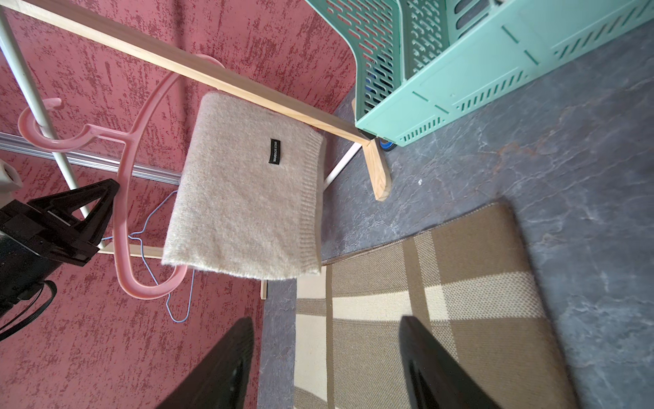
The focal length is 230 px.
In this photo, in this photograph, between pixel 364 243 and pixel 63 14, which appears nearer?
pixel 63 14

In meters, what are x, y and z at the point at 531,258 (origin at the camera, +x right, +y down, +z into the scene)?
(0.173, 0.044, 0.189)

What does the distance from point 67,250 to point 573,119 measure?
521 millimetres

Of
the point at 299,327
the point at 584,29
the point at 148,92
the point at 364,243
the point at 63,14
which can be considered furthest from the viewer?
the point at 148,92

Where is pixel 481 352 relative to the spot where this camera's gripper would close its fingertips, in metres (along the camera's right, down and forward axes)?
(0.137, 0.072, 0.104)

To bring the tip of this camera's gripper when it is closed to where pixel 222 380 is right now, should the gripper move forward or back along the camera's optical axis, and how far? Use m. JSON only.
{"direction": "back", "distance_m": 0.026}

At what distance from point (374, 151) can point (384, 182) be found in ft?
0.20

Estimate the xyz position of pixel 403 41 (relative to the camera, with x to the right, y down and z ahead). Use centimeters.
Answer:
(8.6, -15.8, 24.4)

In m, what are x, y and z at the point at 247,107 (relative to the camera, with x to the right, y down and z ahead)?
(-0.139, -0.159, 0.422)

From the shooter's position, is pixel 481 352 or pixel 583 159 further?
pixel 481 352

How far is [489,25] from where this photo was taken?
0.548 ft

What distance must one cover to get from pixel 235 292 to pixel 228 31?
707mm

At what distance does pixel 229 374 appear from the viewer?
7.5cm

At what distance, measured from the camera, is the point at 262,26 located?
42.7 cm

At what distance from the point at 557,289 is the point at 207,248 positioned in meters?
0.41

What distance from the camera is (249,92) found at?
0.30 metres

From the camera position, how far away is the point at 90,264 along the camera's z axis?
0.64 meters

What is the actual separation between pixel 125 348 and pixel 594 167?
3.086 feet

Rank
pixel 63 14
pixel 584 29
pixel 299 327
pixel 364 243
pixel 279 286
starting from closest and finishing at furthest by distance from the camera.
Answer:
pixel 584 29 → pixel 63 14 → pixel 364 243 → pixel 299 327 → pixel 279 286

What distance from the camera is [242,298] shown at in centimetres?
80.0

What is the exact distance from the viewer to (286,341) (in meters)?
0.56

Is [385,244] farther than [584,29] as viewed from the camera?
Yes

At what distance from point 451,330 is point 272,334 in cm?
55.8

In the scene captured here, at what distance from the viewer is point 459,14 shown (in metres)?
0.28

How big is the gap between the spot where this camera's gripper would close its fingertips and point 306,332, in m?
0.42

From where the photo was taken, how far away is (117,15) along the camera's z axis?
39.8cm

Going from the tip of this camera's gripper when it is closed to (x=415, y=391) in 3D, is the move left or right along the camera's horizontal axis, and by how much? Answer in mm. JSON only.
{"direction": "right", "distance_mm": 32}
